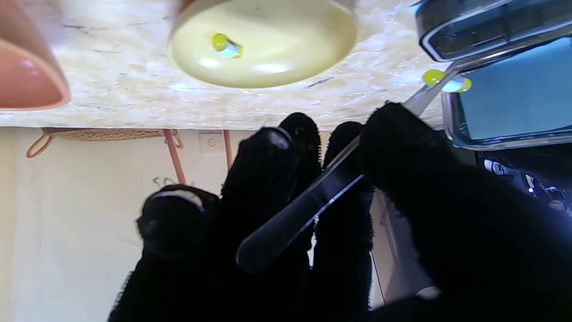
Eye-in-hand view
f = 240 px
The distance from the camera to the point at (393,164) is 6.7cm.
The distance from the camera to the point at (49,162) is 32.0cm.
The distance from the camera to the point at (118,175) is 36.3cm.
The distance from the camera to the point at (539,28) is 12.9cm.
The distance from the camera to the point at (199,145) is 43.7cm.
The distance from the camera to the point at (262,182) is 7.5cm.
